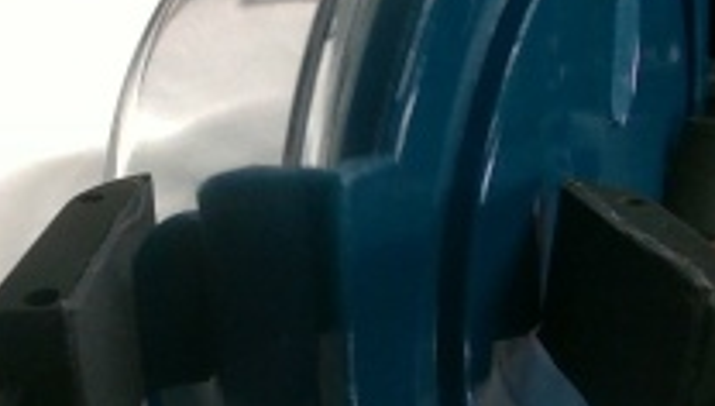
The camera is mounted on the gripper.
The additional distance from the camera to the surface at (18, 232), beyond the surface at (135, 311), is 255 millimetres.
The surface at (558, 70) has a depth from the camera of 108 millimetres.
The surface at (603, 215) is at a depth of 97 millimetres.
